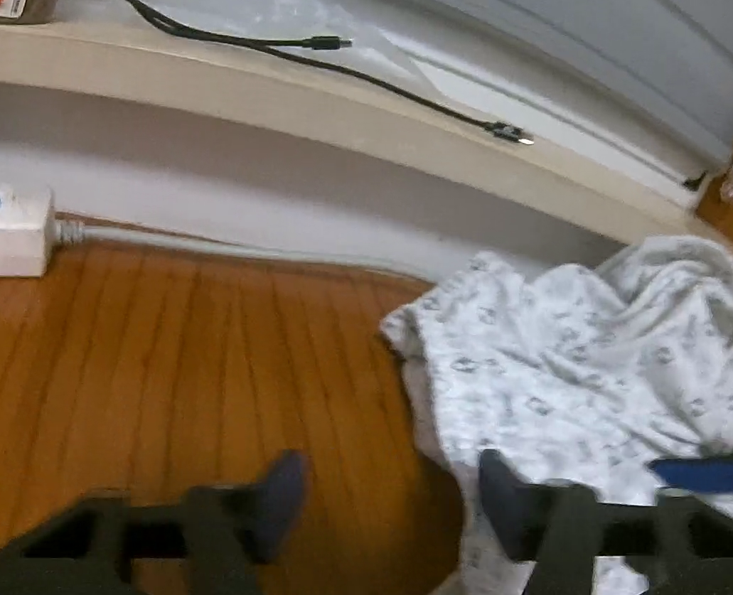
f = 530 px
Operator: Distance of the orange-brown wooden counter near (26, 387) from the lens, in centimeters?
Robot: 17.3cm
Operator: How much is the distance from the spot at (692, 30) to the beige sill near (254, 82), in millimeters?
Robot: 378mm
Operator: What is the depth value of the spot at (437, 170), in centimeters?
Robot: 27.3cm
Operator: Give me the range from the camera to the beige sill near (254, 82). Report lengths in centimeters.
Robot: 23.0cm
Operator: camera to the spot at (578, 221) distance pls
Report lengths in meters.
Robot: 0.309m
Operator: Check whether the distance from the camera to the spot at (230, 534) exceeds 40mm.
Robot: yes
